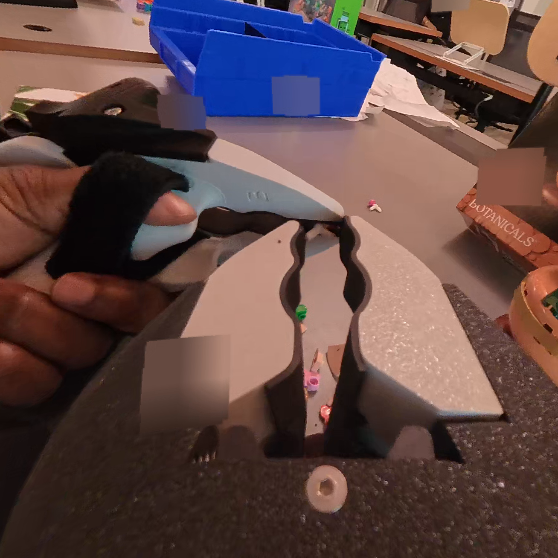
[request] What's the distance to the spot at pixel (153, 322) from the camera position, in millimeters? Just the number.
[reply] 88
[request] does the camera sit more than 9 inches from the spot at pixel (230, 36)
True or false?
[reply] true
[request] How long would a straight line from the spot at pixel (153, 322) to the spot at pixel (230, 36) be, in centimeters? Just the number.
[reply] 40.9
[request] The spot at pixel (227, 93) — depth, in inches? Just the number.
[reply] 17.1
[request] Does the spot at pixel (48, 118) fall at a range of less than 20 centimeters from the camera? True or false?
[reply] true
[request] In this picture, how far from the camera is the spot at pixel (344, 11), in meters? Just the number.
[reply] 0.805
